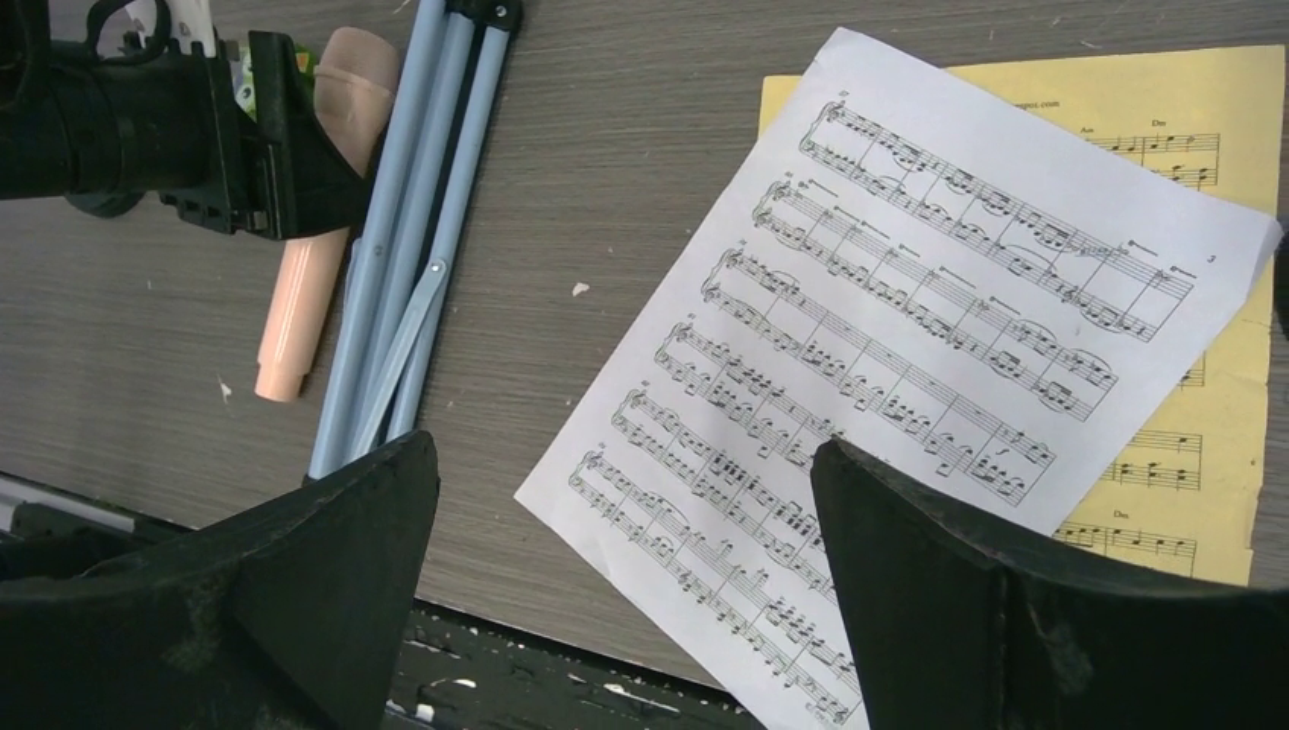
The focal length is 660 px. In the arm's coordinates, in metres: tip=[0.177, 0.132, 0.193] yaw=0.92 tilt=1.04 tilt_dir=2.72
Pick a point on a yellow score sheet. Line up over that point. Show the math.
Yellow score sheet: pixel (1203, 457)
Spot straight below the gripper: (766, 453)
Gap right in the image ~ 0.174 m
Gap up in the image ~ -0.002 m
Image right, in the arm's axes = (cos(yaw), sin(yaw)) = (cos(0.92), sin(0.92)) = (0.606, 0.796)
Image up, in the arm's axes = (-sin(yaw), cos(yaw)) = (-0.796, 0.606)
Move = gap right * image right + gap up * image up = 0.174 * (0.606, 0.796) + (-0.002) * (-0.796, 0.606) = (0.107, 0.137) m
New position = tip + move = (0.177, 0.132) + (0.107, 0.137) = (0.284, 0.269) m
Length of the move = sqrt(0.107**2 + 0.137**2) = 0.174 m
Lined up already (within 0.02 m)? 0.174 >= 0.02, so no
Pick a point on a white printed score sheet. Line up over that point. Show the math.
White printed score sheet: pixel (912, 335)
Spot straight below the gripper: (766, 453)
Gap right in the image ~ 0.069 m
Gap up in the image ~ 0.054 m
Image right, in the arm's axes = (cos(yaw), sin(yaw)) = (cos(0.92), sin(0.92)) = (0.606, 0.796)
Image up, in the arm's axes = (-sin(yaw), cos(yaw)) = (-0.796, 0.606)
Move = gap right * image right + gap up * image up = 0.069 * (0.606, 0.796) + 0.054 * (-0.796, 0.606) = (-0.001, 0.088) m
New position = tip + move = (0.177, 0.132) + (-0.001, 0.088) = (0.176, 0.220) m
Length of the move = sqrt((-0.001)**2 + 0.088**2) = 0.088 m
Lined up already (within 0.02 m)? 0.088 >= 0.02, so no
